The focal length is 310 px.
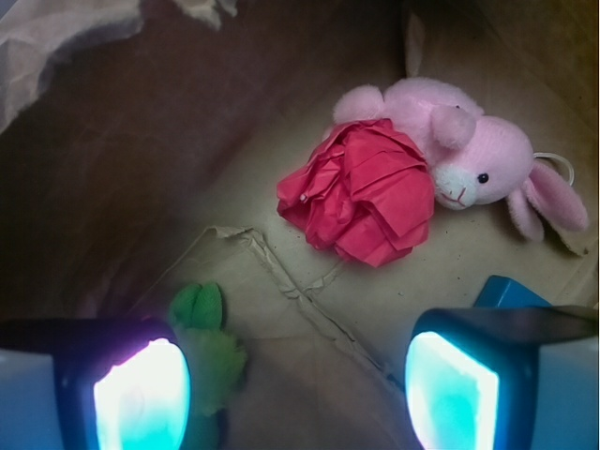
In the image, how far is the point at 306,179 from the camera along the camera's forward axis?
0.122 meters

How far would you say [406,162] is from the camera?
0.347ft

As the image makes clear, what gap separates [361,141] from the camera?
0.362ft

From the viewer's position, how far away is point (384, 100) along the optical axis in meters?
0.117

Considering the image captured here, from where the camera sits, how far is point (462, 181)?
4.19 inches

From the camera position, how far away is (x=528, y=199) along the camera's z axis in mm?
115

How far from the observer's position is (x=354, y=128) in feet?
0.379

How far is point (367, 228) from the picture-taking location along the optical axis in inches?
4.62

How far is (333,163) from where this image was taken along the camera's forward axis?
11.9 cm
